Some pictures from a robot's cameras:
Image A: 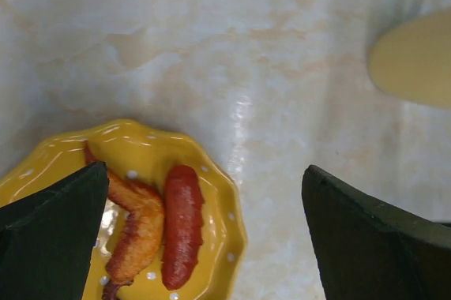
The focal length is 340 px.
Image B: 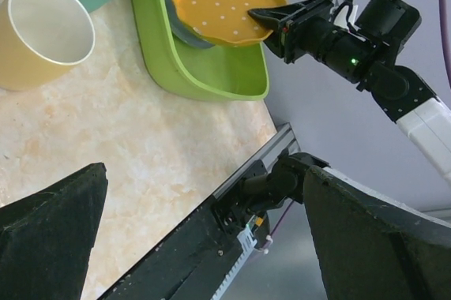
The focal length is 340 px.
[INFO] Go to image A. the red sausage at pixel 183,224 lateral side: left
